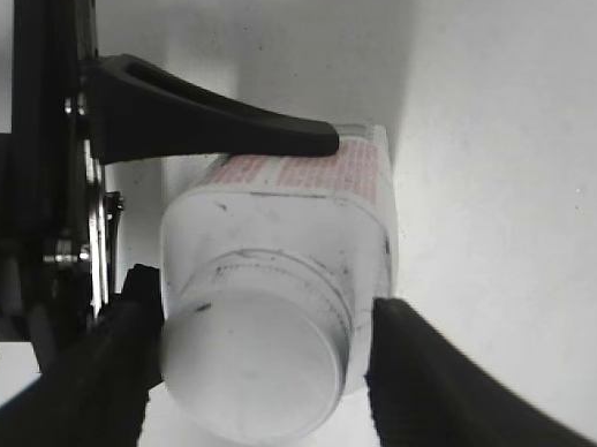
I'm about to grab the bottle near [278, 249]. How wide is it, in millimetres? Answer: ~56 mm
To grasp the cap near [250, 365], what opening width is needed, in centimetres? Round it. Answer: ~4 cm
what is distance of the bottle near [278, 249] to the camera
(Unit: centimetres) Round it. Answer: ~12 cm
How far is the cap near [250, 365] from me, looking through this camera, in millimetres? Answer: ~111 mm
